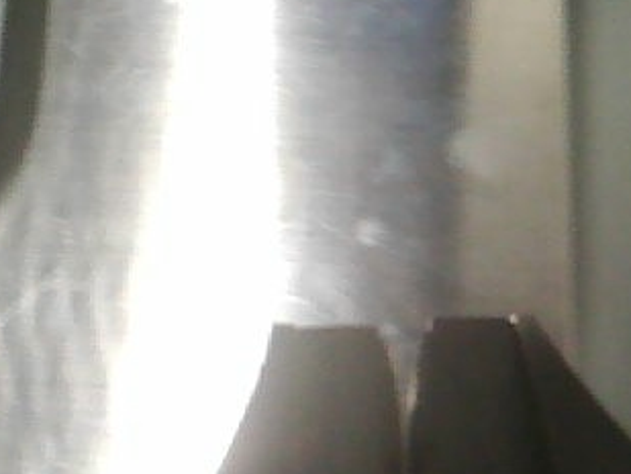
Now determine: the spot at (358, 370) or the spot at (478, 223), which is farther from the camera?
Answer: The more distant is the spot at (478, 223).
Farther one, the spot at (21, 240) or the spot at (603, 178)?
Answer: The spot at (603, 178).
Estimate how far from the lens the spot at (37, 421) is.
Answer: The depth is 25.3 cm.
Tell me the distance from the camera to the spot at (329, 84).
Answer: Close to 26.1 cm.
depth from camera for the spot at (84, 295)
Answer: 25.6 cm from the camera.
